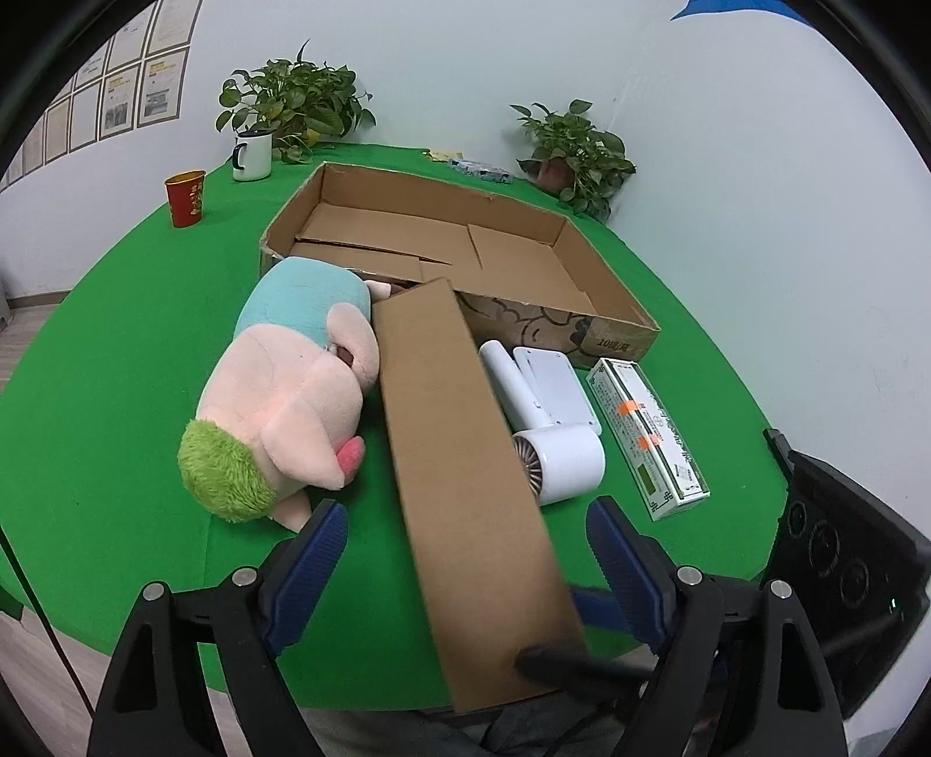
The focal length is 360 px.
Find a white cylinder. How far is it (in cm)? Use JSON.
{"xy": [564, 458], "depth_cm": 24.7}
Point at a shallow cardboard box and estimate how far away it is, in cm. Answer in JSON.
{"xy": [493, 587], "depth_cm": 14.7}
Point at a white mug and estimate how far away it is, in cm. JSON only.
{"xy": [253, 145], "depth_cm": 52.6}
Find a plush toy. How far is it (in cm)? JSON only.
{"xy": [273, 427], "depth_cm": 15.4}
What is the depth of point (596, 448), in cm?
25.9
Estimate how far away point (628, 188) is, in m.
0.990
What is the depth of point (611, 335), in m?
0.386
